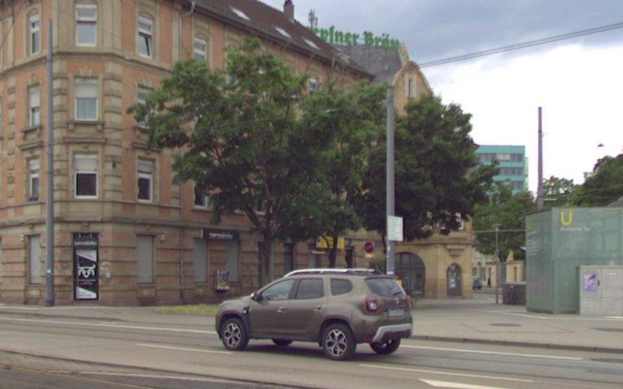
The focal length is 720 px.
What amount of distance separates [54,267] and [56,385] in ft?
79.7

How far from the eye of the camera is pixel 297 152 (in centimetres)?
2915

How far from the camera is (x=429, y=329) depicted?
12.6 metres

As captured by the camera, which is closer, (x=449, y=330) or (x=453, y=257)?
(x=449, y=330)

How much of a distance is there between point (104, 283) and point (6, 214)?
692 centimetres

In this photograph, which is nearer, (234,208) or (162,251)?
(234,208)

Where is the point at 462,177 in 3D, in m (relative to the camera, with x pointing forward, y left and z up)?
(43.41, -8.84, 0.94)

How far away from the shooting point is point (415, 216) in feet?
128

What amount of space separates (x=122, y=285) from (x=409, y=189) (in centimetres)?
1527

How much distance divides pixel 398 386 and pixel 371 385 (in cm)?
37

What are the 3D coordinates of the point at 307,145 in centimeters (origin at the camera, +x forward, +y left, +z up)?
(2954, 22, 192)

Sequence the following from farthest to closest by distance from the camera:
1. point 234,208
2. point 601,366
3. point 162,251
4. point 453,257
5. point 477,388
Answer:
1. point 453,257
2. point 162,251
3. point 234,208
4. point 601,366
5. point 477,388

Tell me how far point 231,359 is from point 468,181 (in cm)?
3352

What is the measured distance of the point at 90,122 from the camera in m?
33.4

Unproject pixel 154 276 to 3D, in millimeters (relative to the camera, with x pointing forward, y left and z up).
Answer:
(34876, 7833, -3950)

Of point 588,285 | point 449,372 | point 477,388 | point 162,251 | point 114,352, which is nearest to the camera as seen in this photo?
point 477,388

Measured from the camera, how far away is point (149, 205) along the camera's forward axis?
35.2 meters

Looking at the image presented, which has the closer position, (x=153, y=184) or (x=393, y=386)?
(x=393, y=386)

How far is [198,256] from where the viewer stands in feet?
124

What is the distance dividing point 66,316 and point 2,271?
942cm

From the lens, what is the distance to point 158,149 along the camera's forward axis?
35364 mm

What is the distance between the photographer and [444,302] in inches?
520

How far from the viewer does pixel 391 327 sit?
12.3m
